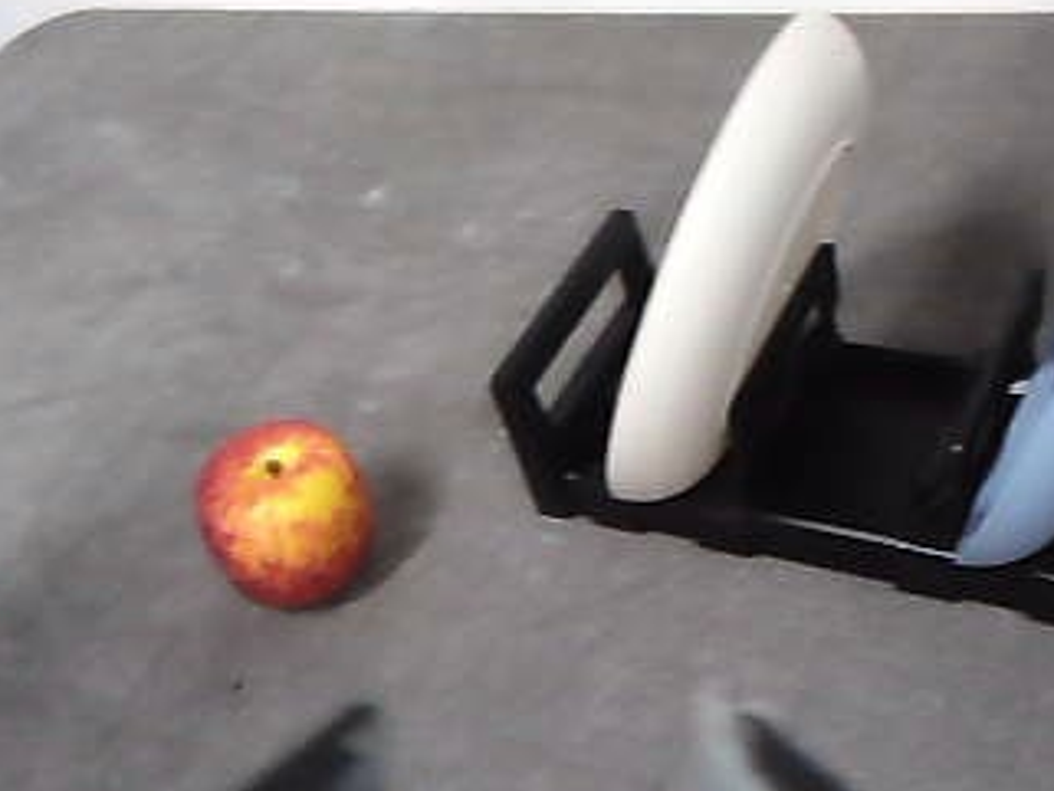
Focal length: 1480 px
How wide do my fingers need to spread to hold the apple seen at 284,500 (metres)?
0.067 metres
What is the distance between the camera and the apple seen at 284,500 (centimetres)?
I'd say 59.2 centimetres.
